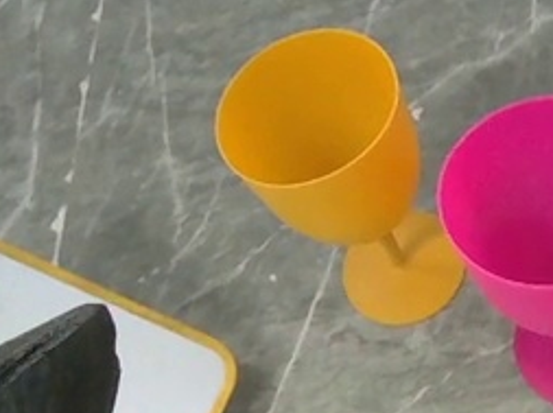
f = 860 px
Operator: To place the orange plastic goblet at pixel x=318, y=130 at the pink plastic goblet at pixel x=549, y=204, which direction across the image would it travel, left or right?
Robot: Right
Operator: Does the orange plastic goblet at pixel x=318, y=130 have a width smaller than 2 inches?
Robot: No
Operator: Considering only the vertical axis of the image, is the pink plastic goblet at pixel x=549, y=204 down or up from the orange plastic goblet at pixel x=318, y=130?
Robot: Down
